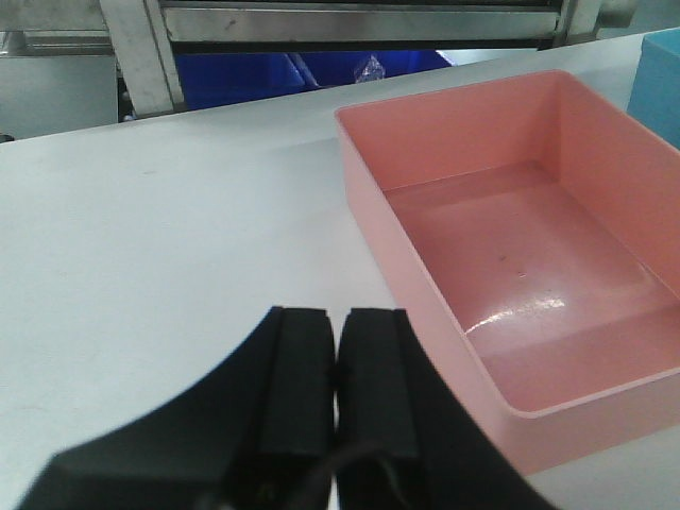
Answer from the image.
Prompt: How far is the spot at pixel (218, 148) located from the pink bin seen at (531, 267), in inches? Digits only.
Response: 13.5

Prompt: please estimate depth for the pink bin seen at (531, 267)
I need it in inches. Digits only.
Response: 17.2

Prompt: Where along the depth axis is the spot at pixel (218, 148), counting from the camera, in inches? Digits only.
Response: 22.6

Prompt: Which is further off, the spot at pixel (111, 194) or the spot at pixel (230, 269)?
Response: spot at pixel (111, 194)

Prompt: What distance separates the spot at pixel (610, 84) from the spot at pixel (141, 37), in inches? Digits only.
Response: 22.1

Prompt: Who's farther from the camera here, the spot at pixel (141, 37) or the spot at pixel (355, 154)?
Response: spot at pixel (141, 37)

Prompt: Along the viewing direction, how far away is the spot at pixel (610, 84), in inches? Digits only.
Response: 26.0

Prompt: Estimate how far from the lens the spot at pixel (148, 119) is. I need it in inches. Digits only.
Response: 24.2

